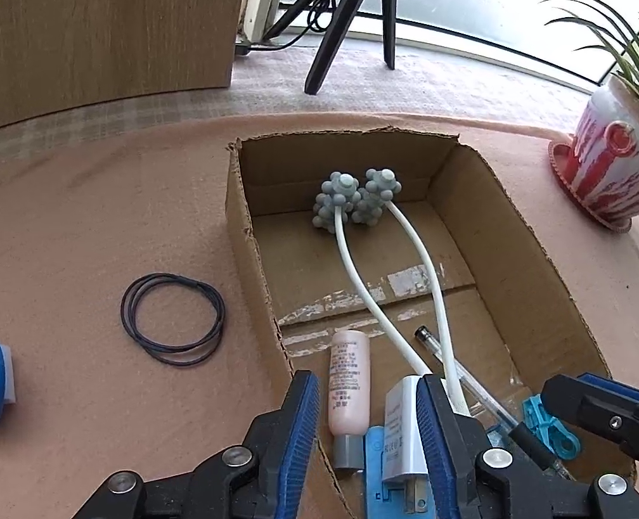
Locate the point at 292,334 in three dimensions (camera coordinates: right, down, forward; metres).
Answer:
(-0.015, 0.042, 0.213)

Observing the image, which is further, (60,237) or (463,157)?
(463,157)

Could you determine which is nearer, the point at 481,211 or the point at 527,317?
the point at 527,317

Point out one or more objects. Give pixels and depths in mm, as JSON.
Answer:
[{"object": "cardboard box", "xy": [530, 234], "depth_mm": 223}, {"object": "pink cloth", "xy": [80, 241], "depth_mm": 215}]

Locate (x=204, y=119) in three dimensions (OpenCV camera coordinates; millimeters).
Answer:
(-93, -111, 288)

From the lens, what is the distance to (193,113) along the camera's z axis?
305mm

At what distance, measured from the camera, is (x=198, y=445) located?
17.2 centimetres

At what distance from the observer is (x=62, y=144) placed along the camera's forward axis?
0.26 metres

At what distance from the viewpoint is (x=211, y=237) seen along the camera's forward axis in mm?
240

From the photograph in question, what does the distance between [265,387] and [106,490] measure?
5.33 inches

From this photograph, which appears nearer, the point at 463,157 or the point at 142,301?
the point at 142,301

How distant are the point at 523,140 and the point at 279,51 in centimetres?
31.5

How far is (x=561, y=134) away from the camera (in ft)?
1.56

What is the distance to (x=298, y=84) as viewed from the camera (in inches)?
14.41

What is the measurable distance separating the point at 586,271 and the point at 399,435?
0.29 m

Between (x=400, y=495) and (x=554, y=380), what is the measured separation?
93mm

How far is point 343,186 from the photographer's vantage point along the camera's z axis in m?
0.22

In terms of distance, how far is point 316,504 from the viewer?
0.17 m
